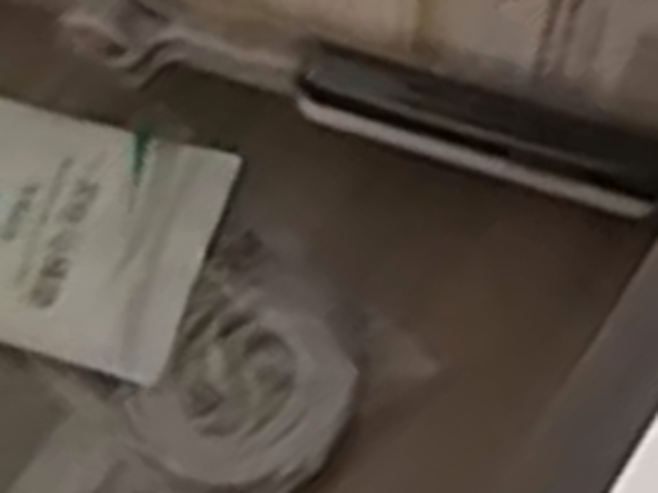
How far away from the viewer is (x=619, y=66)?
1.654 ft

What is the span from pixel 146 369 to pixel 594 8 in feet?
0.529

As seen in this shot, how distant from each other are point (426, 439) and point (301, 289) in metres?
0.059

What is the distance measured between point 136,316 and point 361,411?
7.0 centimetres

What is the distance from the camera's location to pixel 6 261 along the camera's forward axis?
1.736ft

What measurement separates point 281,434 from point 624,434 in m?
0.169

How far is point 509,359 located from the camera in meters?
0.527

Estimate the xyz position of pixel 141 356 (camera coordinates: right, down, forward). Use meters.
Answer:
(-0.054, 0.031, 0.521)

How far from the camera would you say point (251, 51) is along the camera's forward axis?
52.7 centimetres

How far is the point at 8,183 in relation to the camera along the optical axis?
1.775ft

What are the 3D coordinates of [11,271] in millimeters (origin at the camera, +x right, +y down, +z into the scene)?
(-92, 7, 528)

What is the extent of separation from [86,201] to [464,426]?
0.423 ft

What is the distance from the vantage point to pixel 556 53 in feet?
1.664

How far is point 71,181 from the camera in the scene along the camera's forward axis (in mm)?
541

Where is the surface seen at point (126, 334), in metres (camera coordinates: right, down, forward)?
(-0.058, 0.025, 0.524)

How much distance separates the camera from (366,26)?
518 millimetres

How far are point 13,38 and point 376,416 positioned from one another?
164mm

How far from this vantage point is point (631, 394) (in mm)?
361
